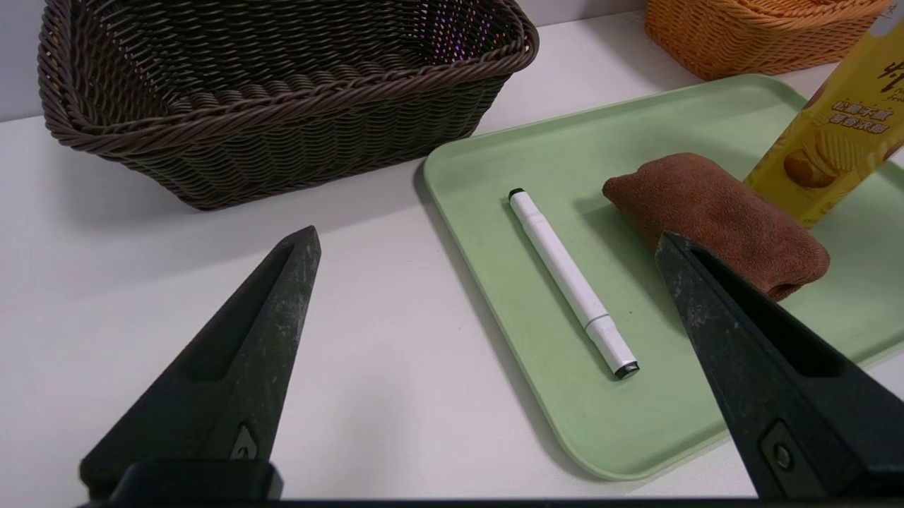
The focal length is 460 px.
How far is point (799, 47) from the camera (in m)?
0.431
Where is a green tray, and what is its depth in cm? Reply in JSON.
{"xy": [632, 424], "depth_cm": 25.3}
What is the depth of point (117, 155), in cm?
23.8
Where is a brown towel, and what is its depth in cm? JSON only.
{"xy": [682, 198], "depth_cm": 28.8}
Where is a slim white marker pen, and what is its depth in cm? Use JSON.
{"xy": [597, 323], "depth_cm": 27.4}
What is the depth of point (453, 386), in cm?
26.5
